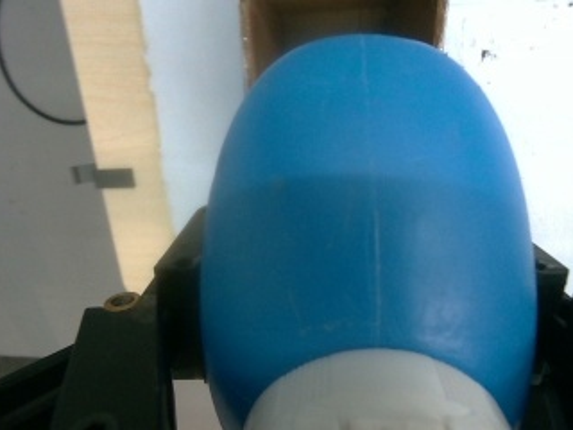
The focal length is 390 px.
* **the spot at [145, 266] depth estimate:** 0.45 m
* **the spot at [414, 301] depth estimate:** 0.06 m
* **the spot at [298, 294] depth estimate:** 0.06 m
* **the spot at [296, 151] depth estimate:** 0.07 m
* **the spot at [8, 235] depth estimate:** 1.17 m
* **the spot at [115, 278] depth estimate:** 1.20 m
